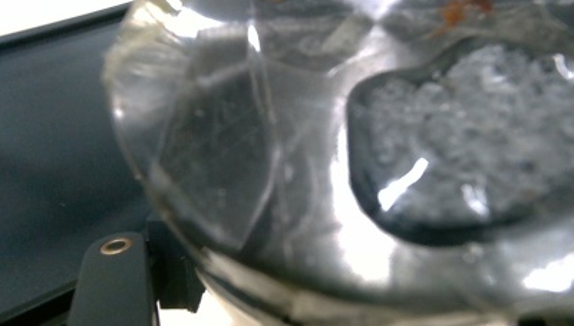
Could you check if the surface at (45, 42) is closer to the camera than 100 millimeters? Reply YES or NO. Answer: NO
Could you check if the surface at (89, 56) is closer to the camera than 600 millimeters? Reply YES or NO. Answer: YES
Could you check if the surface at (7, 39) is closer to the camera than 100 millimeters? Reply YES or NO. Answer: NO
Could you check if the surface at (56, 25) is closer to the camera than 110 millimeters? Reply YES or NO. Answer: NO
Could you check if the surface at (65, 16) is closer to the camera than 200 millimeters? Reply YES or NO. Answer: NO
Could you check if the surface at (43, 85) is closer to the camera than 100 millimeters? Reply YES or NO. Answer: NO
